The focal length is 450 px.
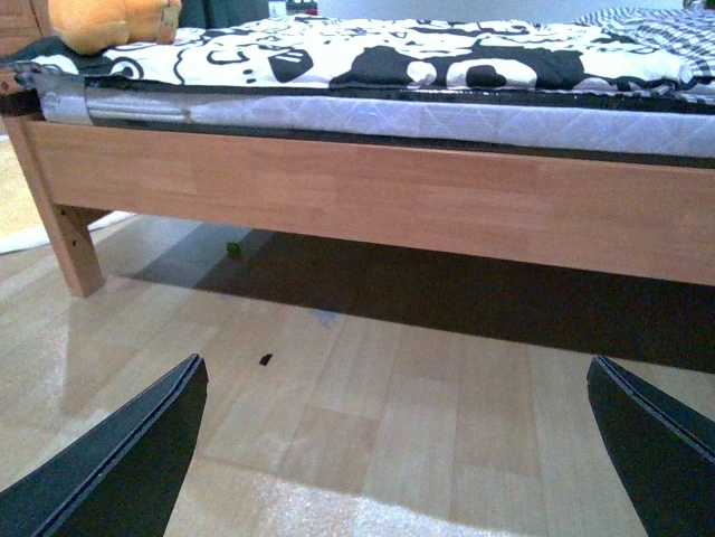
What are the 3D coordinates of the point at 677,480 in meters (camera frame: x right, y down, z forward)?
(0.055, 0.036, 0.076)

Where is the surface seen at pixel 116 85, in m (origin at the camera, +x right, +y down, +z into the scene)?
(-0.427, -0.333, 0.781)

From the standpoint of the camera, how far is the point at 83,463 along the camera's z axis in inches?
2.64

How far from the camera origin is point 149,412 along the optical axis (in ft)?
0.259

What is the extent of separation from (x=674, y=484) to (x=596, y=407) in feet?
0.071

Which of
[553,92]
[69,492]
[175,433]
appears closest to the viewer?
[69,492]

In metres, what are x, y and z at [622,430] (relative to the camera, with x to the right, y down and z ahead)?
(0.053, 0.031, 0.088)

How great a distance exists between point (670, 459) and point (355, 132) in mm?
683

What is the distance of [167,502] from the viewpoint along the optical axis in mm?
83

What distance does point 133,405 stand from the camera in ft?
0.264

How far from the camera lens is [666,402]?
8.2cm

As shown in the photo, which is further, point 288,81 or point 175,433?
point 288,81

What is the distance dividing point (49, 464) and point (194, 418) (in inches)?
1.13

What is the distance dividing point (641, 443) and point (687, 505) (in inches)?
0.46

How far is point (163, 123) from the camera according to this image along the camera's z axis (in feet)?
2.586

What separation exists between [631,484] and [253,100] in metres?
0.752

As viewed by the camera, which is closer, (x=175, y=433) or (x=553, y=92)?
(x=175, y=433)

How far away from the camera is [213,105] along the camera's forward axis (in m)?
0.749

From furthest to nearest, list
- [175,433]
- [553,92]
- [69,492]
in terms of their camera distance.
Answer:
[553,92]
[175,433]
[69,492]

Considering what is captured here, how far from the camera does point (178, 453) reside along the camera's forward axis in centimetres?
8.6

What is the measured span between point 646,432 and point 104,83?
3.081ft

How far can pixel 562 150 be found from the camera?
641mm

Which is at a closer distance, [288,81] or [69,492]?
[69,492]
